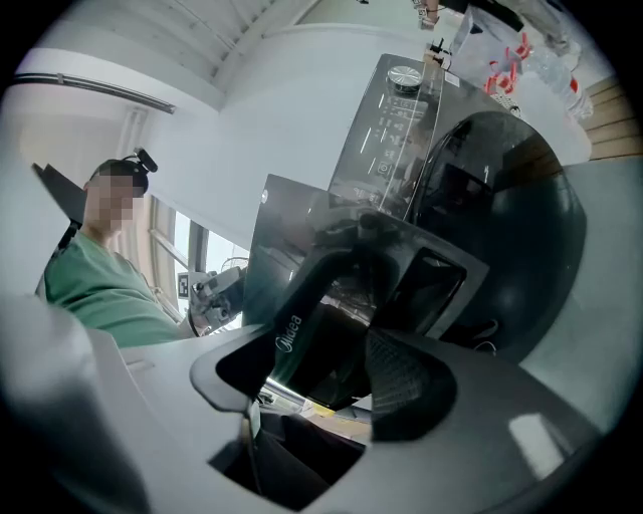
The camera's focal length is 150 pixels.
Give the depth of the spot at pixel (x=245, y=142) relative to the camera. Use inches. Leave out the unit.
=> 40.4
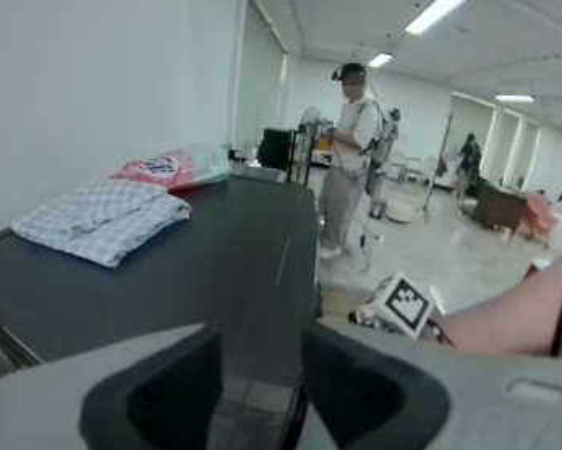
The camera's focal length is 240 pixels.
Give the depth of the spot at pixel (x=455, y=162) relative to the camera. Use inches. Leave out the unit.
=> 185.6
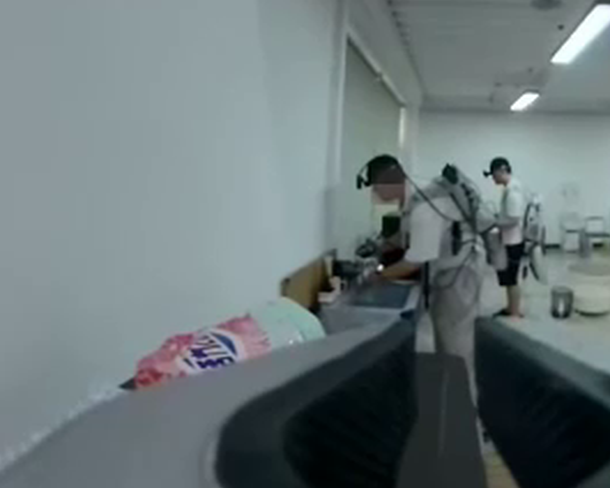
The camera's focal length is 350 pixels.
Give the depth of the spot at pixel (x=316, y=180) relative to the camera. Use inches. Leave out the unit.
=> 73.0
